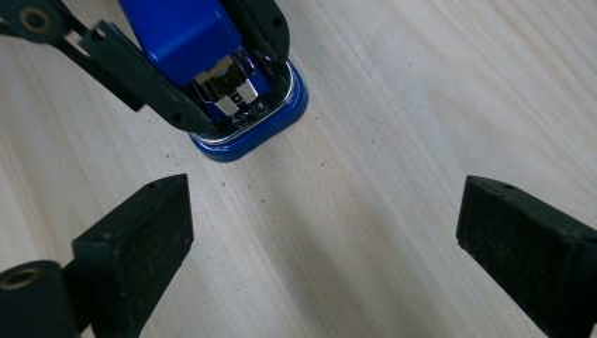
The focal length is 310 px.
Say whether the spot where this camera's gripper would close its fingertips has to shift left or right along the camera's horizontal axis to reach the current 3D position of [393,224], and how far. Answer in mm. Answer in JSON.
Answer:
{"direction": "right", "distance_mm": 33}

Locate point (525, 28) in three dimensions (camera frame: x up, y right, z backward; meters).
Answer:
(0.066, 0.107, -0.143)

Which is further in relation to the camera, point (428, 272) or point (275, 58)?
point (428, 272)

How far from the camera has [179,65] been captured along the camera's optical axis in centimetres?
8.4

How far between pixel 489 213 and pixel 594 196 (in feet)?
0.295

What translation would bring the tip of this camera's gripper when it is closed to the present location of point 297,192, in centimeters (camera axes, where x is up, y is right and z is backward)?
(-0.4, -0.9, -2.8)

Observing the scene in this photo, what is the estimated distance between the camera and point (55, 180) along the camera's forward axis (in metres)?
0.153

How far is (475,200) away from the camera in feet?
0.281

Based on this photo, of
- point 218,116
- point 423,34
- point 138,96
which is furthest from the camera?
point 423,34

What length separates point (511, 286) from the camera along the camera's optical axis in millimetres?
74

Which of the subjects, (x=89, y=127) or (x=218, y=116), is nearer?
(x=218, y=116)

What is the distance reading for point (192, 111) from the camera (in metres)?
0.092

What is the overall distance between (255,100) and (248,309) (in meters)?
0.091

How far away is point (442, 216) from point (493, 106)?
0.056 m

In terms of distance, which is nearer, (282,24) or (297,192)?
(282,24)

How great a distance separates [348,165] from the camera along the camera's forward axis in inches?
5.52

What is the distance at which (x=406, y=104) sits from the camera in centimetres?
14.2

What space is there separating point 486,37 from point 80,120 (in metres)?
0.205

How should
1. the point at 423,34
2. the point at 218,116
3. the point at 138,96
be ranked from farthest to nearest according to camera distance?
the point at 423,34 > the point at 218,116 > the point at 138,96

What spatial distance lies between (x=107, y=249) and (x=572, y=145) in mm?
175

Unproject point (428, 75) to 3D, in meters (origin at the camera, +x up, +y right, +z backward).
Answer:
(0.044, 0.062, -0.144)

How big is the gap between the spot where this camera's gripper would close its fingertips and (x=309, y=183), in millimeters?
28

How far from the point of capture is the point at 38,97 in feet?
0.526

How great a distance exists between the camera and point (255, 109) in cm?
12.8

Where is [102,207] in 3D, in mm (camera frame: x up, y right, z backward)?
(-19, -95, -148)

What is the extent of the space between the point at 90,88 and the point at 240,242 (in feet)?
0.371

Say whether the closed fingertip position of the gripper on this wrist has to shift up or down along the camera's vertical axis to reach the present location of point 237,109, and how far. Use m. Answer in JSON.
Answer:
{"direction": "up", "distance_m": 0.029}
